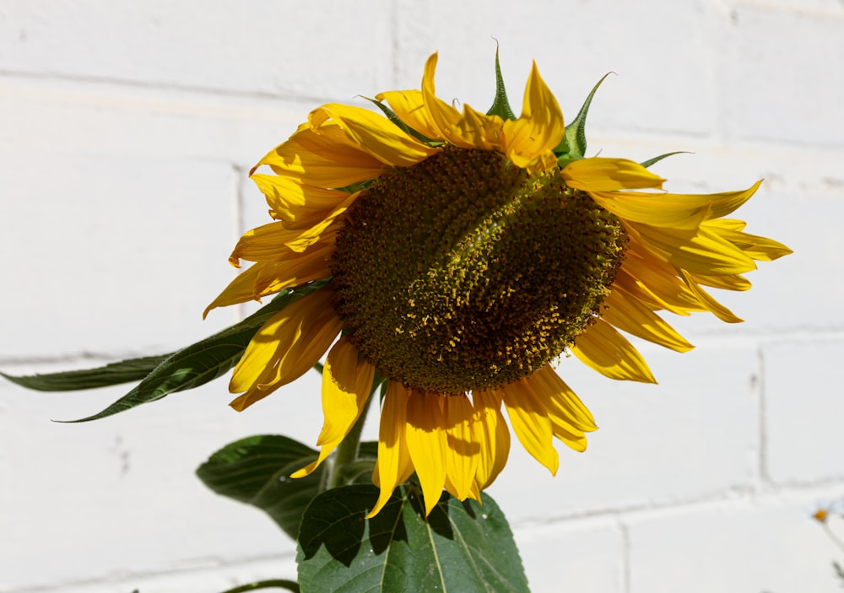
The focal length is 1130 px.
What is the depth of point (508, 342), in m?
0.496
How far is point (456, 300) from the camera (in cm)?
48.3
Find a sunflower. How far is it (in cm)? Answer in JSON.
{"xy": [467, 277], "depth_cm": 48.4}
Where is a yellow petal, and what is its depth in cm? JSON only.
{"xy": [672, 207], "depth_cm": 45.3}
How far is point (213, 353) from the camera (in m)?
0.475
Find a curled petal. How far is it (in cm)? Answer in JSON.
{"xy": [341, 398], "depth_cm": 50.9}
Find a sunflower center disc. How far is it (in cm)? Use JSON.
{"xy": [471, 269], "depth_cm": 48.3}
